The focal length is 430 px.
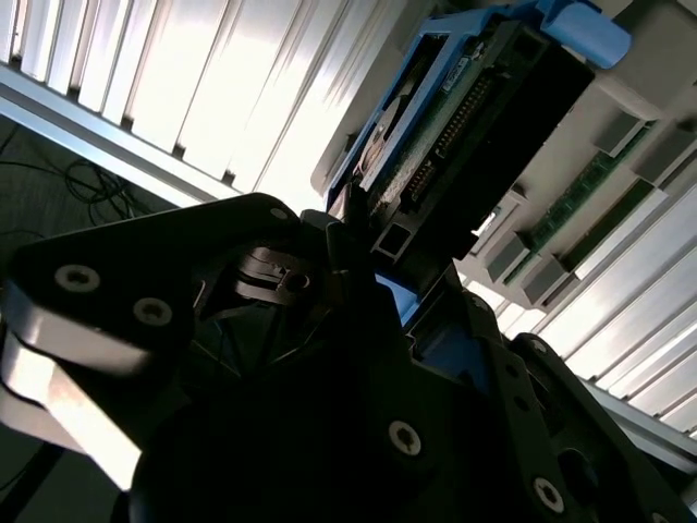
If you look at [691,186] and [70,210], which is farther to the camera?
[70,210]

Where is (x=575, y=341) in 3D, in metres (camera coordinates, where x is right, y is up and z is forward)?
(0.194, -0.070, 0.364)

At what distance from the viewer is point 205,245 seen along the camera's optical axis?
3.57 inches

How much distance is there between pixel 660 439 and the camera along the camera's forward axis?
413mm

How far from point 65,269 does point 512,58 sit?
10.7cm

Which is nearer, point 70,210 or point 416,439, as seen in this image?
point 416,439

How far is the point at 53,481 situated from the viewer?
1005 millimetres

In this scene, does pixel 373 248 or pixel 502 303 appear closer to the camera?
pixel 373 248

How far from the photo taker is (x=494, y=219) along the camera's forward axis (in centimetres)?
29.9

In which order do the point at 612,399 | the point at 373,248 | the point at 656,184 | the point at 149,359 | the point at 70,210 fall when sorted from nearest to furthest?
the point at 149,359, the point at 373,248, the point at 656,184, the point at 612,399, the point at 70,210

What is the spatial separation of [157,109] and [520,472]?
30.9 centimetres

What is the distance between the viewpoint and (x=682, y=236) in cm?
31.2

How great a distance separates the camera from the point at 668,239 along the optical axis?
1.029 feet

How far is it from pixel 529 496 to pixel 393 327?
3.8cm

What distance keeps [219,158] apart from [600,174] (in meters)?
0.256

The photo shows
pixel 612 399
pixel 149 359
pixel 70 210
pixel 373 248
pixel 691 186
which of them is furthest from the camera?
pixel 70 210

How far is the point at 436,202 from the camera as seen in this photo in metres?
0.117

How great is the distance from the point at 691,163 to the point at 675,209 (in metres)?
0.055

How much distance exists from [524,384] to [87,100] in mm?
327

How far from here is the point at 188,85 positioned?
0.939 feet

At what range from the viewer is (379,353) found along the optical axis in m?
0.080

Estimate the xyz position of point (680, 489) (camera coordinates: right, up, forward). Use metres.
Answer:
(0.340, -0.235, 0.436)

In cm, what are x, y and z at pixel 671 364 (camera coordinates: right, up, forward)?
(28.0, -9.1, 36.8)
